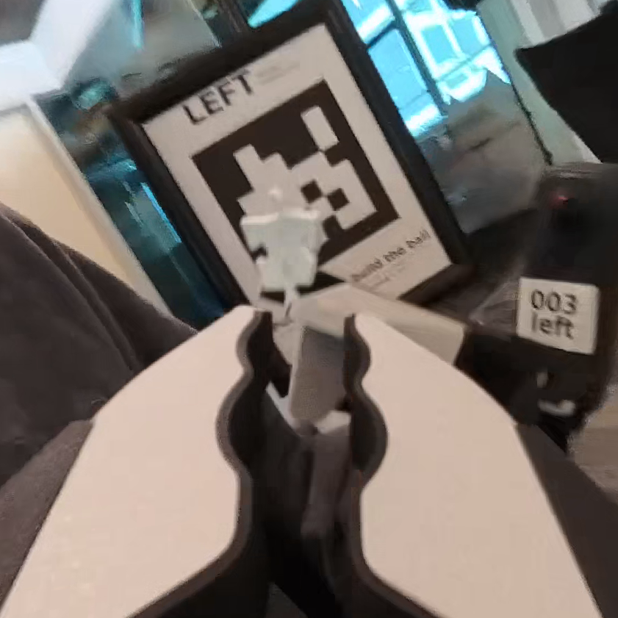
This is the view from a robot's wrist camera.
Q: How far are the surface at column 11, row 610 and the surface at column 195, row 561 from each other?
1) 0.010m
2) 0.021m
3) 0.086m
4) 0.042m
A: 2
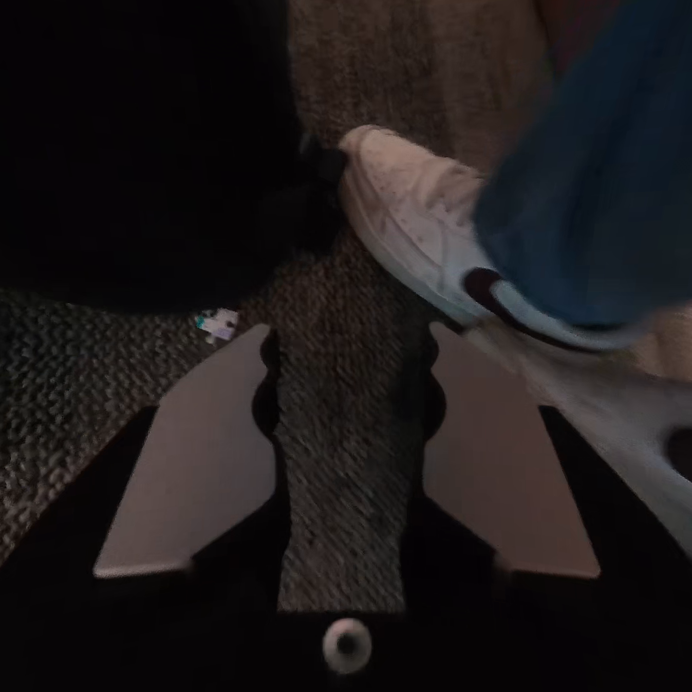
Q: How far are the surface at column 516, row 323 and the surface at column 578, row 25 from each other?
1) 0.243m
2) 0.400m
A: 2
